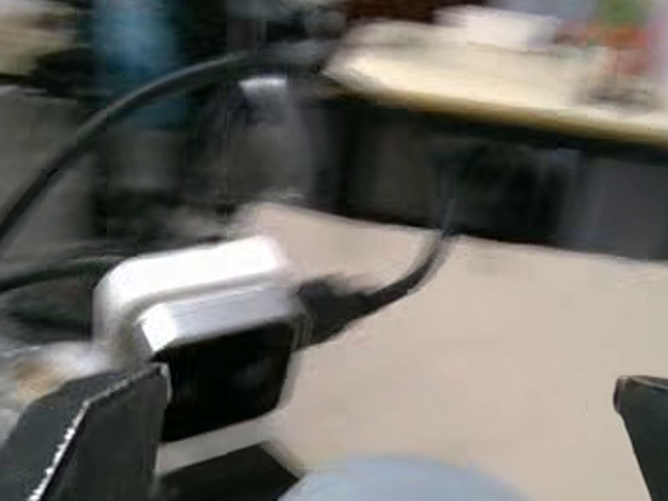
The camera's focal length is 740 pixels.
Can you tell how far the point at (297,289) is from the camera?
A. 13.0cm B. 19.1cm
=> B
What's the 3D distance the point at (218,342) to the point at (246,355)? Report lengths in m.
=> 0.010m.
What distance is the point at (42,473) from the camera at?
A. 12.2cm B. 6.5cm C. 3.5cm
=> B
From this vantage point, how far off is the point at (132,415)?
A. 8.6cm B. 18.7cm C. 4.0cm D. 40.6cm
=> A
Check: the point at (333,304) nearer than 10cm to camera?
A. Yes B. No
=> B
